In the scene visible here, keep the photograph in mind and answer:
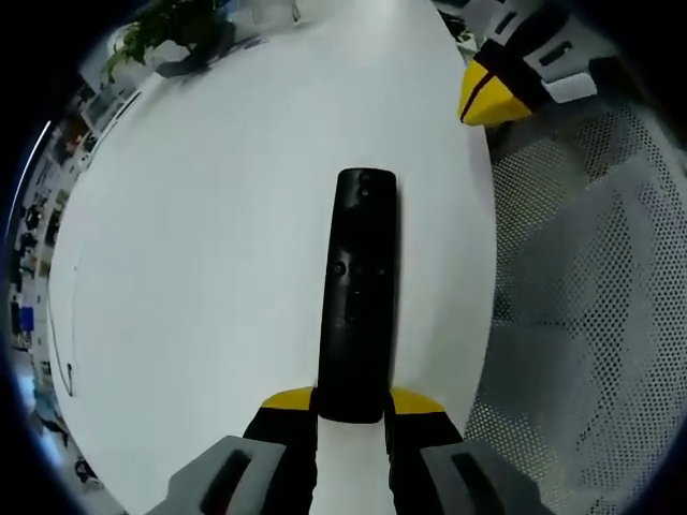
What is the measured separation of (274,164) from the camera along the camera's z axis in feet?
0.491

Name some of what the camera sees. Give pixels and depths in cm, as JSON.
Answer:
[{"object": "round white table", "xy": [215, 268], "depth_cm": 13.7}, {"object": "long black plastic remote control", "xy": [355, 295], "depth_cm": 11.2}]

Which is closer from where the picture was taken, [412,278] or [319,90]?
[412,278]

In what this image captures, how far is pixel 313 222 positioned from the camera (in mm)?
139

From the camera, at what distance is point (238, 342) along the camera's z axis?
12.7 centimetres

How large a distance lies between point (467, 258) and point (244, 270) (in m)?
0.143

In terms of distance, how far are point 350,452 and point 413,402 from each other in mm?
70

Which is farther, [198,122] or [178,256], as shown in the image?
[198,122]

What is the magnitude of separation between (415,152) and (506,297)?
12.1 centimetres

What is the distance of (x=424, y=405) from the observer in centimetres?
8.0

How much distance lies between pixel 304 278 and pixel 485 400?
0.140 meters

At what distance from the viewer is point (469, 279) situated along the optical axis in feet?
0.420

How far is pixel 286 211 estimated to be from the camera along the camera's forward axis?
141 millimetres

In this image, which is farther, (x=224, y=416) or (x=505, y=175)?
(x=505, y=175)

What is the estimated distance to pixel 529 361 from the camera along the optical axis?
11.2 cm

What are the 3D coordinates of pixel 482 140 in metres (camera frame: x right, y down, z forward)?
(0.111, -0.120, 0.149)

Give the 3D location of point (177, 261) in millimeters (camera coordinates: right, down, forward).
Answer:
(-141, -12, 140)

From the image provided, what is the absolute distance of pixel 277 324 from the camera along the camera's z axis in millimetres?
128
